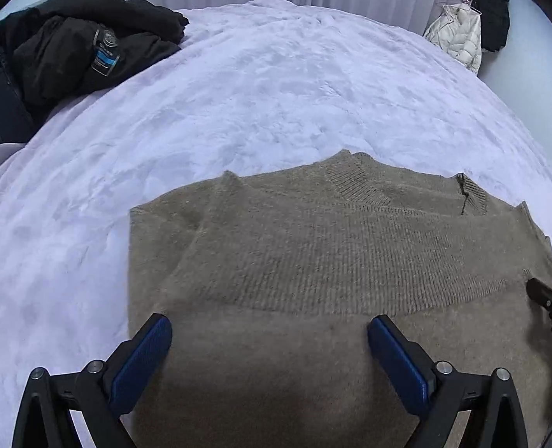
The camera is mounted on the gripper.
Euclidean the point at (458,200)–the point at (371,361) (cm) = 17.2
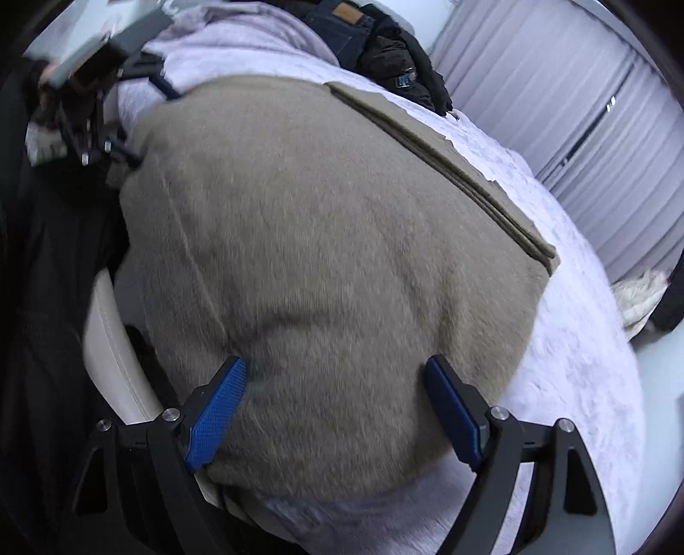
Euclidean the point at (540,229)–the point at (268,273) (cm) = 52.5
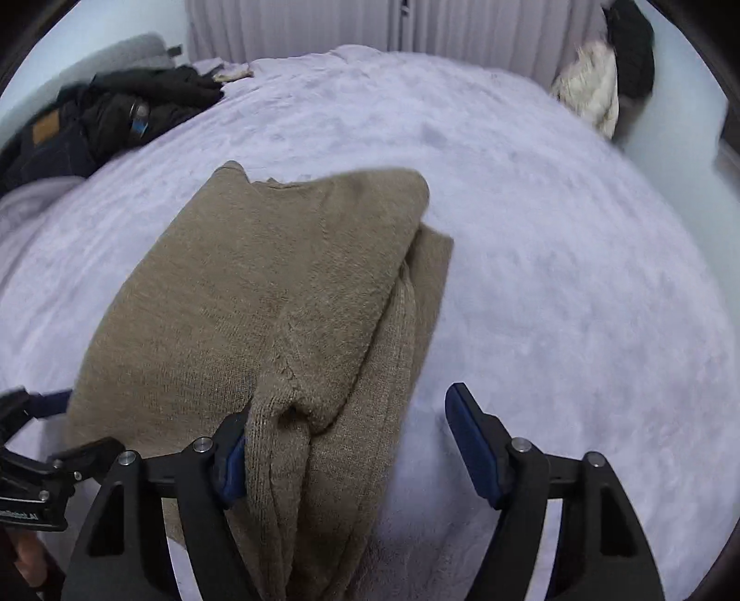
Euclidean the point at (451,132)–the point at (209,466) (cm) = 40.2
